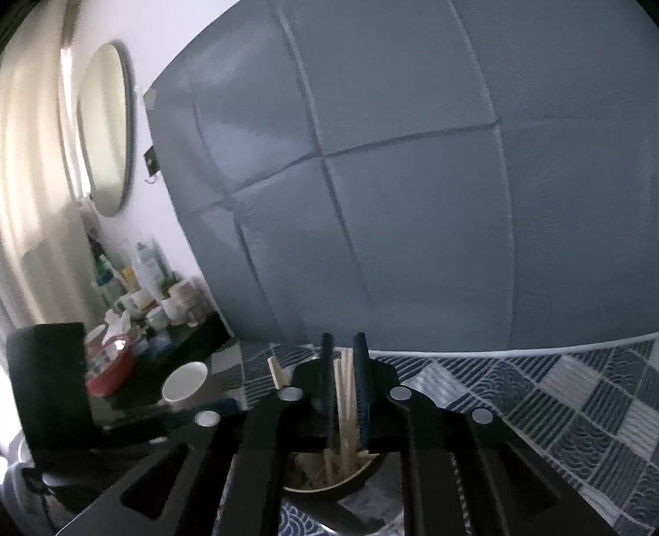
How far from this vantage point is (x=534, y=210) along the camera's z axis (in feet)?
0.75

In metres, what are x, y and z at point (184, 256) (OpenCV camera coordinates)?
(-0.345, -0.030, 0.573)

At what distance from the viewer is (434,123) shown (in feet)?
0.79

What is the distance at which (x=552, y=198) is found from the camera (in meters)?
0.21

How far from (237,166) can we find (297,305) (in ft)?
0.83

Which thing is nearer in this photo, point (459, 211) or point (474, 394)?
point (459, 211)

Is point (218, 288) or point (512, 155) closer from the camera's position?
point (512, 155)

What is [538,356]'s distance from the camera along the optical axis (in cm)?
29.3

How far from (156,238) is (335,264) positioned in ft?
1.71

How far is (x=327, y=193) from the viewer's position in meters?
0.34

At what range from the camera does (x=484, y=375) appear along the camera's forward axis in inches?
12.38

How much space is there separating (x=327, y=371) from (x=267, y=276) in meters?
0.39

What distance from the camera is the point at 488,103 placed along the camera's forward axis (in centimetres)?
20.2

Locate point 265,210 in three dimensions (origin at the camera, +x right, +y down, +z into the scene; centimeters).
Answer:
(-9.8, -8.8, 39.6)

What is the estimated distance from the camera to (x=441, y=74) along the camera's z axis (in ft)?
0.69

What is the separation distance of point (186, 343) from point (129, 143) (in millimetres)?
511

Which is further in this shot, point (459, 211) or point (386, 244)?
point (386, 244)
